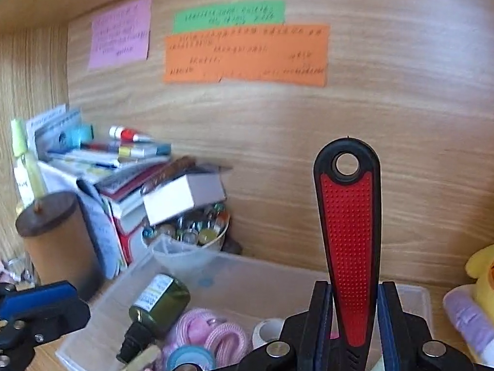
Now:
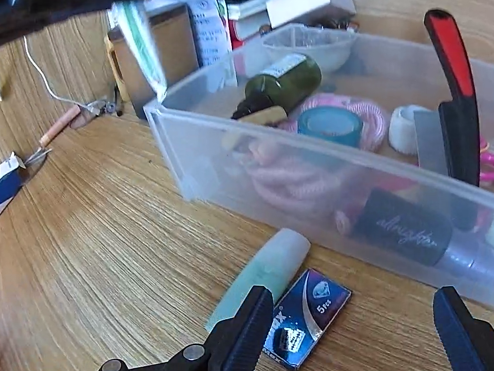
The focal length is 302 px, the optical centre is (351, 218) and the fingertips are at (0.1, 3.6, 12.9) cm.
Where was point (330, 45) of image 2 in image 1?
[198, 249]
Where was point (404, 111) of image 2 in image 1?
[263, 328]
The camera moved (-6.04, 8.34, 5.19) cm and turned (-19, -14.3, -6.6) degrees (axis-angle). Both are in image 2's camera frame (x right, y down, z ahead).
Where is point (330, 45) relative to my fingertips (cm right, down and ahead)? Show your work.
Match in image 1: (198, 249)
Lens distortion: too large to triangulate
Estimated depth ≈ 22.9 cm
Right of the camera ≈ -1.8 cm
Down from the camera ≈ -14.8 cm
From the fingertips = (right, down, depth) − fingertips = (-1.8, -14.8, 22.9) − (0.1, 3.6, 12.9) = (-1.9, -18.4, 10.0) cm
Between the fingers? no
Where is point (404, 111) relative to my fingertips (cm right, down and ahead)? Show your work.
Match in image 1: (263, 328)
Lens distortion: too large to triangulate
Estimated depth ≈ 22.1 cm
Right of the camera ≈ 4.1 cm
Down from the camera ≈ -8.3 cm
From the fingertips = (right, down, depth) − fingertips = (4.1, -8.3, 22.1) − (0.1, 3.6, 12.9) = (4.0, -11.9, 9.2) cm
Between the fingers? no
